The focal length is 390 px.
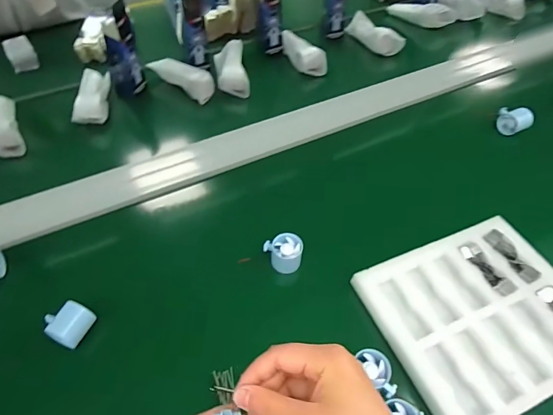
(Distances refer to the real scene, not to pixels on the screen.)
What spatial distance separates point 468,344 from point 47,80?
1.414m

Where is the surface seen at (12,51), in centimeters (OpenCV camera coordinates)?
(-75.7, -44.8, 109.7)

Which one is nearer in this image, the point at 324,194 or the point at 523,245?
the point at 523,245

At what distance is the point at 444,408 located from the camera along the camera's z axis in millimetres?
558

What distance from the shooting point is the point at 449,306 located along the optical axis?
0.646 meters

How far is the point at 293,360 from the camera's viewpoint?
25.3 cm

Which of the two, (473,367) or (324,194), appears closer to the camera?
(473,367)

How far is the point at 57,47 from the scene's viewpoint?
1.310m

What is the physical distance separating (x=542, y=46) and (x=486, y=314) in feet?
3.741

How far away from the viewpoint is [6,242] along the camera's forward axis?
72.1cm

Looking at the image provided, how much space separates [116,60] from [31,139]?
365 mm

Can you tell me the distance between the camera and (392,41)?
1.198 meters

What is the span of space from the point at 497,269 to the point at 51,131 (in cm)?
121.9

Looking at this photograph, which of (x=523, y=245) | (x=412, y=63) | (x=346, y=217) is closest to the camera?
(x=523, y=245)

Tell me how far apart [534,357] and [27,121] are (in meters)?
1.287

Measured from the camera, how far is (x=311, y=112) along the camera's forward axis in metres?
1.067

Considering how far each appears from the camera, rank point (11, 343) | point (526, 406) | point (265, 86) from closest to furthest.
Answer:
point (526, 406), point (11, 343), point (265, 86)

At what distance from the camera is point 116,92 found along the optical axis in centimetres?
106.8

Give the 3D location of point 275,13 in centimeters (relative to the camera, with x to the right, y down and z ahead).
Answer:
(-0.4, -56.0, 112.4)

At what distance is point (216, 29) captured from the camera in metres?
1.210

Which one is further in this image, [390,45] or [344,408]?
[390,45]

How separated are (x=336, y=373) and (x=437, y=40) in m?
1.463

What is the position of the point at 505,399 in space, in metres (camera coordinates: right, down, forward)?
(0.327, 0.275, 0.568)
